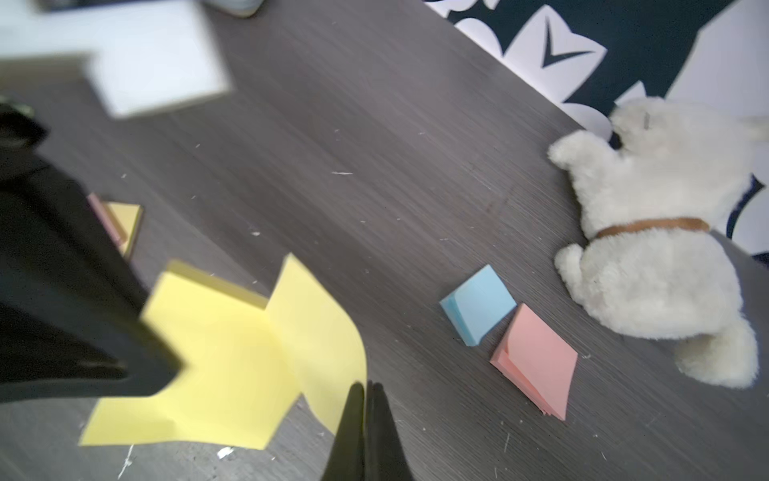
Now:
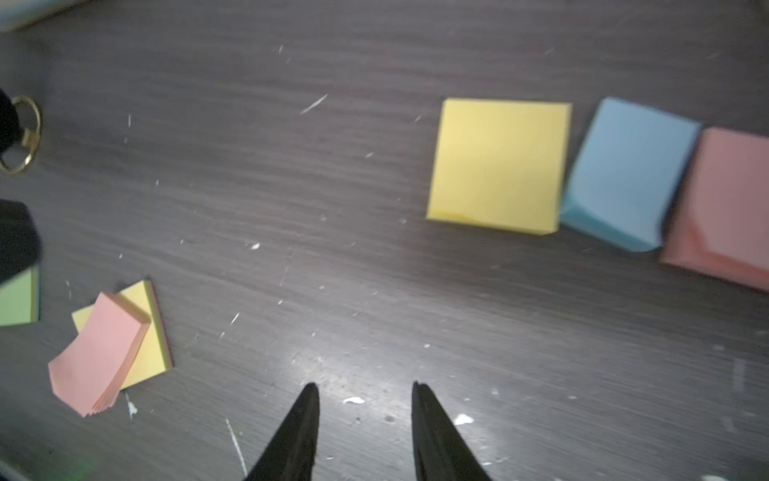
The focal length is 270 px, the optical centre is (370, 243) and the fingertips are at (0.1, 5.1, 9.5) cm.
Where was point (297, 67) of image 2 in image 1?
[341, 146]
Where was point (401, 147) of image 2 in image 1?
[384, 230]
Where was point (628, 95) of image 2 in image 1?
[496, 269]
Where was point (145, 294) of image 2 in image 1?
[135, 217]
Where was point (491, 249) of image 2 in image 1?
[411, 314]
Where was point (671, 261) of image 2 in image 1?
[494, 363]
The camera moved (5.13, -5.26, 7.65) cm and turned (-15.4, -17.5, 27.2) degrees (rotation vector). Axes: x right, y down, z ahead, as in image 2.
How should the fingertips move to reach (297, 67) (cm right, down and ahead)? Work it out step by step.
In image 1: (341, 146)
Lens distortion: small, but non-square pixels can throw off triangulation
Estimated depth ≈ 22.1 cm
Right of the camera ≈ -6.0 cm
Down from the camera ≈ -13.4 cm
Offset = (right, down, depth) - fingertips = (-6.0, -13.4, 22.1) - (0.1, 5.1, 9.5) = (-6.1, -18.5, 12.6) cm
Between the fingers? no
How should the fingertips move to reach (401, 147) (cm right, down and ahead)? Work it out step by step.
In image 1: (384, 230)
Lens distortion: small
Without the rotation = (384, 230) rotated by (15.4, 17.5, -27.2) degrees = (444, 127)
Parallax in x = 444 - 401 = 43 px
Pixels from centre = 444 - 370 = 74 px
Depth = (focal length · move right - pixels from centre · move ahead) / parallax = (270 · 5.13 - 74 · 7.65) / 43 = (1385.1 - 566.1) / 43 = 819 / 43 = 19.0 cm
Right of the camera ≈ 2.2 cm
Down from the camera ≈ -6.2 cm
Offset = (right, down, depth) - fingertips = (2.2, -6.2, 19.0) - (0.1, 5.1, 9.5) = (2.1, -11.3, 9.5) cm
Between the fingers? no
